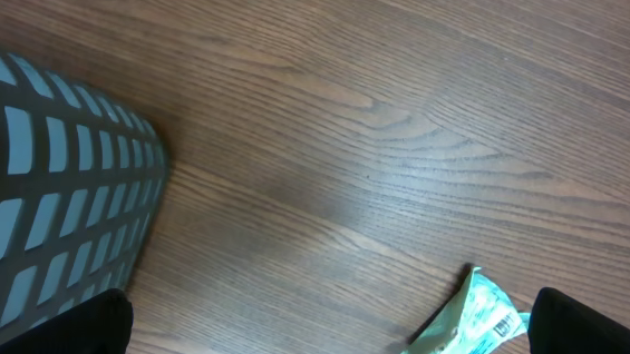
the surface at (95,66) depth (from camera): 13.5 inches
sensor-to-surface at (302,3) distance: 13.4 inches
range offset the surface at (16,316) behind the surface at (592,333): 3.7 inches
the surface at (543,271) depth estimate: 13.6 inches
